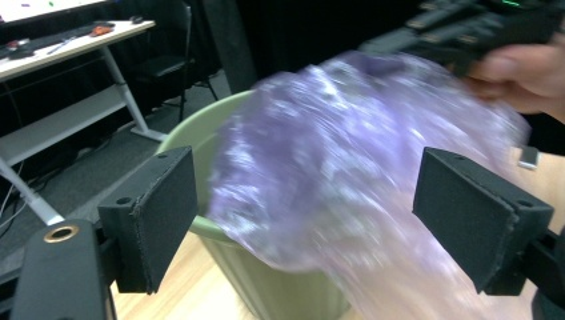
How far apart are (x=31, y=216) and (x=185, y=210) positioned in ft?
6.390

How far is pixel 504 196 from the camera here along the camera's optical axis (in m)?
0.065

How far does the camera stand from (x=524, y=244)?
0.208ft

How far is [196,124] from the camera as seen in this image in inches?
12.13

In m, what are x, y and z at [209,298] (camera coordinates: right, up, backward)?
(-0.087, -0.169, -0.351)

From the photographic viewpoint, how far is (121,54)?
1.949 metres

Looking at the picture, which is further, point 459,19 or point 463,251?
point 459,19

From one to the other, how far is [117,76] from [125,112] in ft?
1.223

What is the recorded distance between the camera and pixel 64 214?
149.3cm

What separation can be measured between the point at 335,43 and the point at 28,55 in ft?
4.249

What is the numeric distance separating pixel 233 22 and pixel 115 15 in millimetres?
942

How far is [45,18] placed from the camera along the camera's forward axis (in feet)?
4.932

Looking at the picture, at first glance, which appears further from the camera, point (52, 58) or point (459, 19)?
point (52, 58)

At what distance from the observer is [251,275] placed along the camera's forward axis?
0.229 meters

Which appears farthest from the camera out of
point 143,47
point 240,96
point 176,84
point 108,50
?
point 176,84

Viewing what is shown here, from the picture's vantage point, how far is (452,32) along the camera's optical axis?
20.2 centimetres

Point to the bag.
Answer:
(347, 194)

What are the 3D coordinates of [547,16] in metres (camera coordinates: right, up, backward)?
(0.175, 0.094, -0.189)
